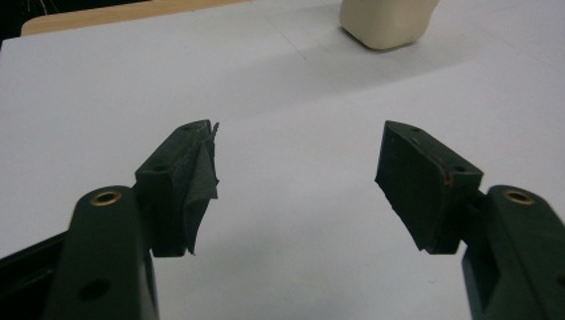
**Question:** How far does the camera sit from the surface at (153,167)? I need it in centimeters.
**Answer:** Approximately 7.7 cm.

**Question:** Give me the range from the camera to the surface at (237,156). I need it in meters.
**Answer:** Approximately 0.218 m.

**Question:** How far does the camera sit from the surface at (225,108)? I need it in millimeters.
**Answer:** Approximately 251 mm.

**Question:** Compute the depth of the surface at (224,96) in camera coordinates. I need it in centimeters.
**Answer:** Approximately 26.2 cm.

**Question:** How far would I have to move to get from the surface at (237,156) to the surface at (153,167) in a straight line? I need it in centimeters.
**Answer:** Approximately 14.1 cm.

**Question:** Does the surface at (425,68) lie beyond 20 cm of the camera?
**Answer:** Yes.

